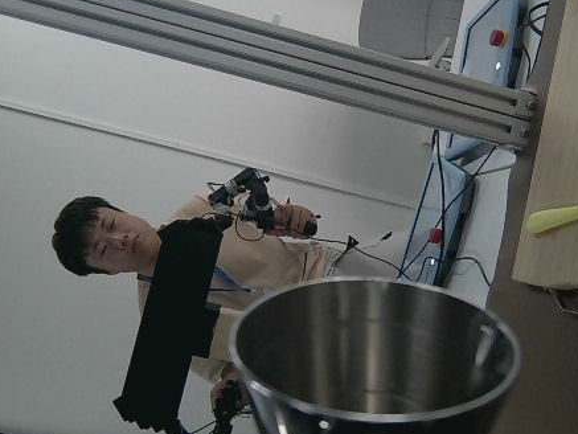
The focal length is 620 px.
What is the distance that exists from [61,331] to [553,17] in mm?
2317

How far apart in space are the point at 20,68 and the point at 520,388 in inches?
99.90

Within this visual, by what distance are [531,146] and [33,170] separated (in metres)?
2.315

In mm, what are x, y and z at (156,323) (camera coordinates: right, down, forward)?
(-268, 216, 1263)

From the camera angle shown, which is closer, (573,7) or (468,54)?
(573,7)

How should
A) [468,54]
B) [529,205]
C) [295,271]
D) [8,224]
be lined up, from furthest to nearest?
1. [8,224]
2. [295,271]
3. [468,54]
4. [529,205]

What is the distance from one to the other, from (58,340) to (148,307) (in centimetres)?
145.9

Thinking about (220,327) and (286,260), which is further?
(286,260)

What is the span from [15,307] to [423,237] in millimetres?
1915

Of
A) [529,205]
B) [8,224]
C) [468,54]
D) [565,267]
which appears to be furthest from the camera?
[8,224]

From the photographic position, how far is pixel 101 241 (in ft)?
5.799

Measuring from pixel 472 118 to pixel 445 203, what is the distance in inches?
19.20

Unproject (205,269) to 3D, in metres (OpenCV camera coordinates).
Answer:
(-0.172, 0.108, 1.281)

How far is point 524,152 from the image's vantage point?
0.684 meters

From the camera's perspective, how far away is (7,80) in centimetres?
258.5

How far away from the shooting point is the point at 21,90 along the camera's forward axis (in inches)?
101.87

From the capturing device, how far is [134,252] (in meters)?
1.802

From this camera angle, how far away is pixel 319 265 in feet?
5.895

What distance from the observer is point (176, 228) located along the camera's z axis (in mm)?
1280

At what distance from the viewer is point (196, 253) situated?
1279mm

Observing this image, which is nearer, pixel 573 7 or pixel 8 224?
pixel 573 7

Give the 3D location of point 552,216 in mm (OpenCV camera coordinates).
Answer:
(243, -1, 561)

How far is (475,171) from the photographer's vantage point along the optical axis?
1.130 m
